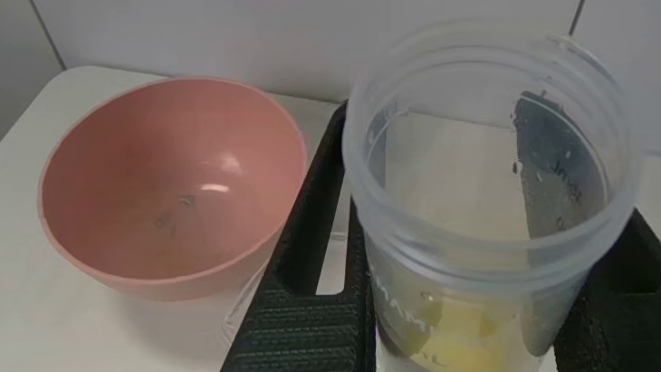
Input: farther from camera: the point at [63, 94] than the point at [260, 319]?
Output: Yes
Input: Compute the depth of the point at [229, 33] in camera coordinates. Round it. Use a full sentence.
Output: The image puts the point at [229, 33] at a depth of 18 inches.
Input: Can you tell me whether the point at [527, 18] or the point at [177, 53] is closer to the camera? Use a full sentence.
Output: Looking at the point at [527, 18] and the point at [177, 53], the camera sits closer to the point at [527, 18].
